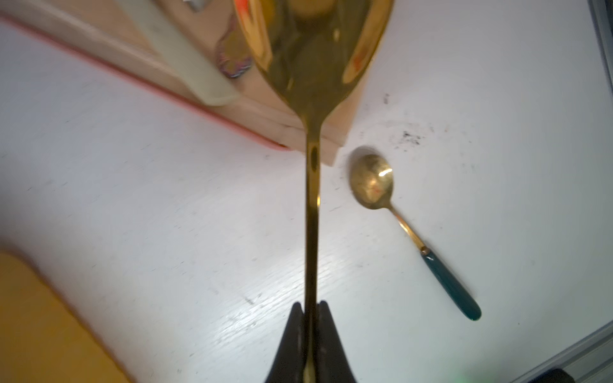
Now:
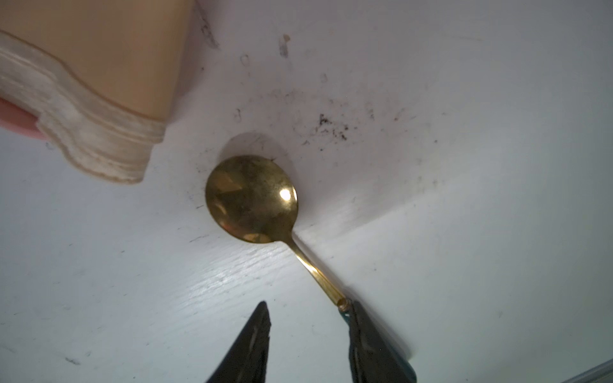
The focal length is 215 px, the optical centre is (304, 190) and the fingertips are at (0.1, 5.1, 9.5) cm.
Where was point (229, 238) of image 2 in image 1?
[352, 208]
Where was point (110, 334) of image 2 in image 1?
[275, 280]
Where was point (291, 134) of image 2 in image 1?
[389, 143]
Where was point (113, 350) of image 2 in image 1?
[274, 293]
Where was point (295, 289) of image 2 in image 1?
[392, 242]
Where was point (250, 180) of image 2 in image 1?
[369, 169]
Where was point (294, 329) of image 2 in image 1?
[389, 276]
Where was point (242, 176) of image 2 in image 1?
[367, 166]
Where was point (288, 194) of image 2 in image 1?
[389, 177]
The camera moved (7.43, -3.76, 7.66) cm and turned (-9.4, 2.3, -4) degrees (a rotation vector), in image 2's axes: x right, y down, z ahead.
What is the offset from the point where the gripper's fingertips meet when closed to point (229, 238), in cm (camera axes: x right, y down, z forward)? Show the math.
Match in image 1: (352, 208)
Lens distortion: small
Corrected for the turn = (352, 208) rotated by (9.4, -2.3, 4) degrees = (343, 176)
Disparity in x = 343 - 229 = 114 px
Pixels from centre = 343 - 304 = 39 px
Depth = (focal length · move right - pixels from centre · move ahead) / disparity = (215 · 7.43 - 39 · 7.66) / 114 = (1597.45 - 298.74) / 114 = 1298.71 / 114 = 11.4 cm
Right of the camera = (x - centre x) · depth / focal length = (229 - 304) · 11.4 / 215 = -4.0 cm
Down from the camera = (y - centre y) · depth / focal length = (238 - 190) · 11.4 / 215 = 2.5 cm
From the fingertips = (right, down, depth) - fingertips = (-4.0, 2.5, 11.4) - (0.1, 5.1, 9.5) = (-4.1, -2.6, 1.9) cm
Would the fingertips close on that exact spot? no
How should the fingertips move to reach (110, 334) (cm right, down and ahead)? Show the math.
Match in image 1: (275, 280)
Lens distortion: small
Corrected for the turn = (275, 280) rotated by (9.4, -2.3, 4) degrees = (263, 239)
Disparity in x = 263 - 110 = 153 px
Pixels from centre = 263 - 304 = -41 px
Depth = (focal length · move right - pixels from centre · move ahead) / disparity = (215 · 7.43 - (-41) · 7.66) / 153 = (1597.45 - (-314.06)) / 153 = 1911.51 / 153 = 12.5 cm
Right of the camera ≈ -11.3 cm
Down from the camera ≈ 7.9 cm
From the fingertips = (right, down, depth) - fingertips = (-11.3, 7.9, 12.5) - (0.1, 5.1, 9.5) = (-11.4, 2.8, 3.0) cm
Would the fingertips close on that exact spot? no
